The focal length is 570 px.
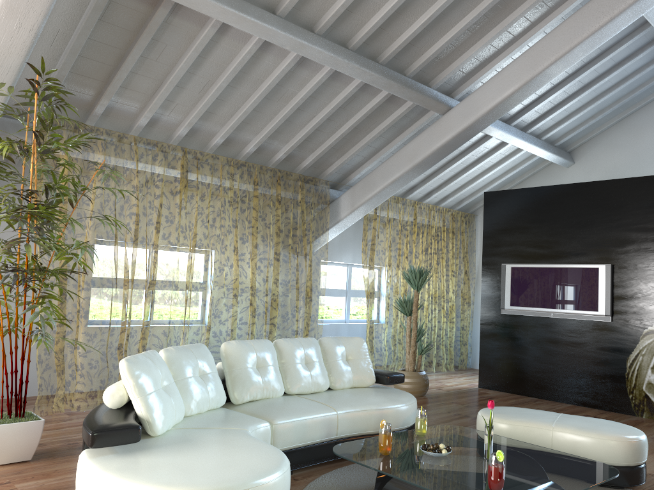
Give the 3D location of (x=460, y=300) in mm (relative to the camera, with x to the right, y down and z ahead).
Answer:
(3738, 1551, 15899)

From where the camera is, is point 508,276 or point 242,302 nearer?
point 508,276

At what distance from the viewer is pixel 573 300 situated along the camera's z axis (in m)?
6.60

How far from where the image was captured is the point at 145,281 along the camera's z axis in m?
10.4

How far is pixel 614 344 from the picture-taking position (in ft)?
20.6

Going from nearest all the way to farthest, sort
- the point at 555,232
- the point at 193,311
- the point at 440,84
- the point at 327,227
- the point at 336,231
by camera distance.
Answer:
the point at 440,84 → the point at 555,232 → the point at 336,231 → the point at 193,311 → the point at 327,227

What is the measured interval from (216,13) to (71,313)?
7447 millimetres

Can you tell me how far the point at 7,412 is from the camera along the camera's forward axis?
12.2 ft

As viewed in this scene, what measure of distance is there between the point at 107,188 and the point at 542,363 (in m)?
5.39

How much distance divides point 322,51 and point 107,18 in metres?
1.74

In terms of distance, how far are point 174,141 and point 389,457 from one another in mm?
3984

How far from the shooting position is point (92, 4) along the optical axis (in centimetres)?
413

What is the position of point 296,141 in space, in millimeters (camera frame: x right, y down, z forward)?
(-341, -1160, 6370)

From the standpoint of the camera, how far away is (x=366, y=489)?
339cm

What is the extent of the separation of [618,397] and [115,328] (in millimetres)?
7825

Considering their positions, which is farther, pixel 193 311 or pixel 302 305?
pixel 302 305

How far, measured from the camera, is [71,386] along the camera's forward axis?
9737 millimetres

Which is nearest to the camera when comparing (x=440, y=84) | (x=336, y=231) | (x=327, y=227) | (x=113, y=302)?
(x=440, y=84)

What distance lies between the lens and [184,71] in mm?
4949

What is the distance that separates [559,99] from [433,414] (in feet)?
14.1

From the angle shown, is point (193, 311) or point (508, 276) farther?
point (193, 311)

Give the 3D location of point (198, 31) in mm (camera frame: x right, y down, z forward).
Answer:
(-1063, -1765, 4679)

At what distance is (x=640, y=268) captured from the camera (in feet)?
20.2
